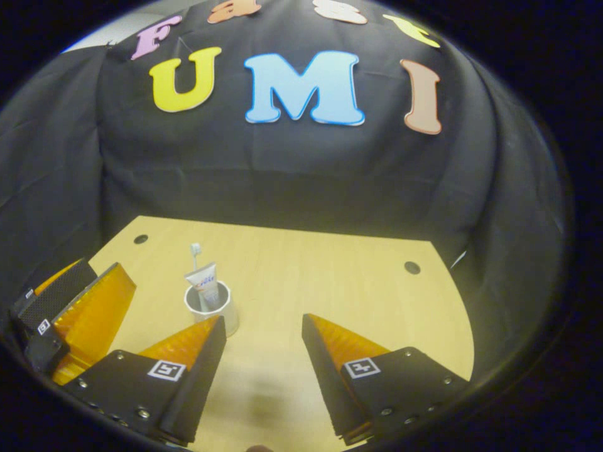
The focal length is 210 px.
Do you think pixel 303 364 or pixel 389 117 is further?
pixel 389 117

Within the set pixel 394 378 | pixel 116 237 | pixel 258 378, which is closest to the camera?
pixel 394 378

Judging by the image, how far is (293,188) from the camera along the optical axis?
57.3 cm

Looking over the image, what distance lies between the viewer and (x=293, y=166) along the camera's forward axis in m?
0.54

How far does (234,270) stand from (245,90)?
1.717 ft

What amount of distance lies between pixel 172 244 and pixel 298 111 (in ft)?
1.69

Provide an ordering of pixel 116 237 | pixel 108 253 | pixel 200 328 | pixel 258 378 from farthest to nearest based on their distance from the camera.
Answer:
pixel 116 237 → pixel 108 253 → pixel 258 378 → pixel 200 328

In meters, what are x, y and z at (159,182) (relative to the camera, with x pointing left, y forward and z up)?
(0.497, 0.605, 0.194)

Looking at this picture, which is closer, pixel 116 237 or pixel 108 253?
pixel 108 253

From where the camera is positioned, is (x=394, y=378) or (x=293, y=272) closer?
(x=394, y=378)

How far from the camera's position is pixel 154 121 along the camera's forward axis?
0.48 metres

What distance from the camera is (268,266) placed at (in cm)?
44.7

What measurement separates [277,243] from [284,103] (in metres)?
0.41

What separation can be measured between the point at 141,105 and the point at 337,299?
0.89 meters

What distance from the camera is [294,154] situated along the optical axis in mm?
516

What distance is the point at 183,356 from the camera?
6.7 centimetres

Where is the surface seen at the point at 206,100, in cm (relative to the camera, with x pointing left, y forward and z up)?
(23.7, 44.3, 42.0)

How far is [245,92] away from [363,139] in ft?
1.08

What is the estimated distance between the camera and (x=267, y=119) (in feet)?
1.54

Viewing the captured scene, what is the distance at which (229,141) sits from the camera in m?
0.51

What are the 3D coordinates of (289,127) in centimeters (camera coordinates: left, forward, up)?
(1.8, 47.7, 28.6)

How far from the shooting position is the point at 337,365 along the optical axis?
7.3 centimetres

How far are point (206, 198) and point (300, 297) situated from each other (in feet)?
1.54
